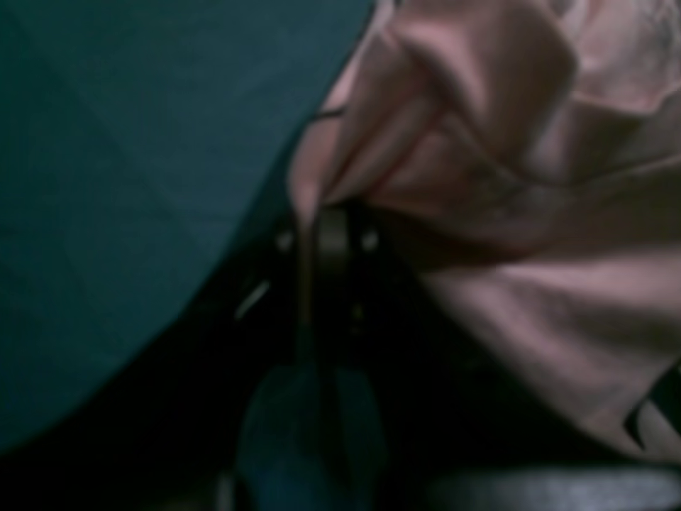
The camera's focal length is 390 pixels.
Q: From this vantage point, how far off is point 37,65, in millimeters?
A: 142 mm
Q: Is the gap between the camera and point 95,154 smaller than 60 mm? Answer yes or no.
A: no
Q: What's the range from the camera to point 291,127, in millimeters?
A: 164 mm
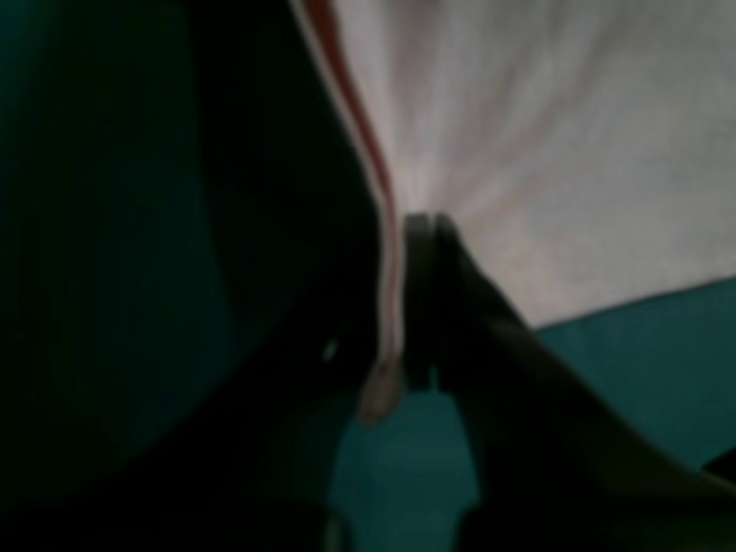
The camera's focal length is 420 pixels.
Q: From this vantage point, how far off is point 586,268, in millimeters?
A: 157 mm
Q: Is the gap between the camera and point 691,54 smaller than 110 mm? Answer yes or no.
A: no
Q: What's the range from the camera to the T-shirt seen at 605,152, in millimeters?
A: 154 mm
